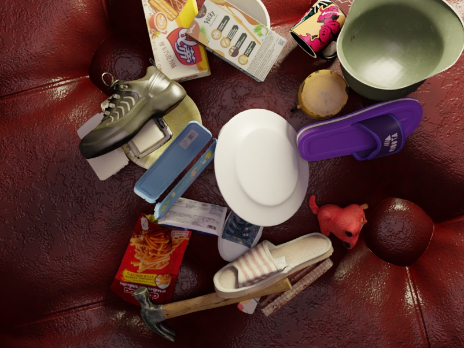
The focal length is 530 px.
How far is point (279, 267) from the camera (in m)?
1.067
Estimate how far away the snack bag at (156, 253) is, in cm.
116.3
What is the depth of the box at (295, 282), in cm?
113.2
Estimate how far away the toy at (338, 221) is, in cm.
114.0
